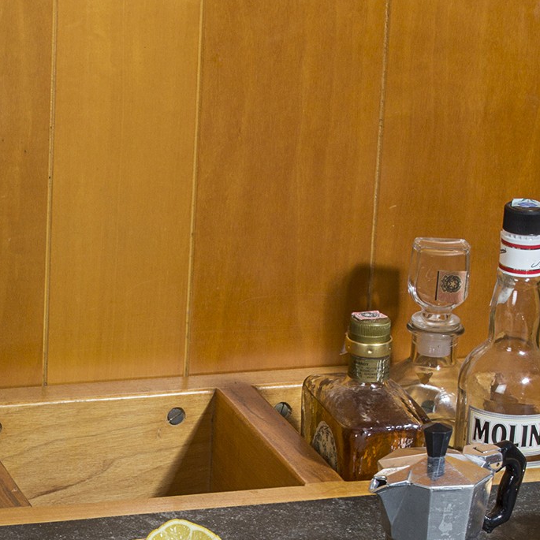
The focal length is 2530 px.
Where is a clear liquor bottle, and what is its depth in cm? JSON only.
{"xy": [513, 348], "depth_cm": 203.6}
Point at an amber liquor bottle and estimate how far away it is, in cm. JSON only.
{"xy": [359, 404], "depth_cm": 203.1}
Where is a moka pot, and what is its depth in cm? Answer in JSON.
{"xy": [439, 531], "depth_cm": 167.0}
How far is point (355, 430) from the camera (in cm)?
201.2
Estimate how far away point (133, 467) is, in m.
2.26
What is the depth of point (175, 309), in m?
2.28
